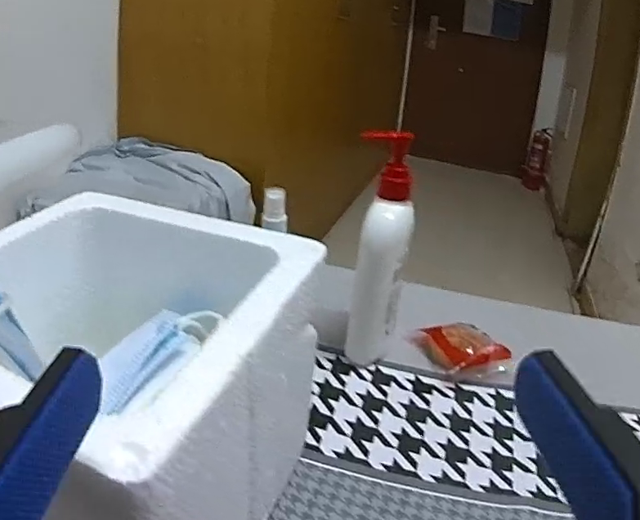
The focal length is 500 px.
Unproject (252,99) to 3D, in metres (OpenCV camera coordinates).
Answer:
(-0.206, -0.485, 1.458)

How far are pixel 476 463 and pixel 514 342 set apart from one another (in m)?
0.174

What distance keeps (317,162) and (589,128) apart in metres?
1.560

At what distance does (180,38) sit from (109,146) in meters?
0.455

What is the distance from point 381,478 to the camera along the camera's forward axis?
325 mm

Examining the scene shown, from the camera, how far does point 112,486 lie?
0.126 metres

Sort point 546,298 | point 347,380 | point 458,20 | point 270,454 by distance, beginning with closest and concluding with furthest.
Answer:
point 270,454 → point 347,380 → point 546,298 → point 458,20

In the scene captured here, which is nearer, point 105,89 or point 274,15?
point 274,15

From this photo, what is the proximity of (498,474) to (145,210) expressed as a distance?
1.002ft

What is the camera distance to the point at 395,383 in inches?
16.49

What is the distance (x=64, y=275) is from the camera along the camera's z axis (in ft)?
0.944

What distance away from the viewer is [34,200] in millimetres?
1260

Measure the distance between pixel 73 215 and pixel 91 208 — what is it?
0.013 m

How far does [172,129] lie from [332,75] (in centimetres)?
76.1

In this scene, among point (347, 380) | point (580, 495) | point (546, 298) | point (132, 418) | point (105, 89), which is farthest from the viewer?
point (546, 298)

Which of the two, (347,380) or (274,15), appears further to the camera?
(274,15)

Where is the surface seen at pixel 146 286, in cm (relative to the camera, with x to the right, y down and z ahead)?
(-10.9, 1.8, 30.3)

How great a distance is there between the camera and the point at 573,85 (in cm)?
282.3

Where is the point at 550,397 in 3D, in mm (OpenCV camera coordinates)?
(48, 30, 94)

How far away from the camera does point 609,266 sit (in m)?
1.760

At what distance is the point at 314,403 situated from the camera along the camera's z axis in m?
0.390

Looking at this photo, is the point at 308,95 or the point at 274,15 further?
the point at 308,95

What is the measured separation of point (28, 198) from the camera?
4.182 ft
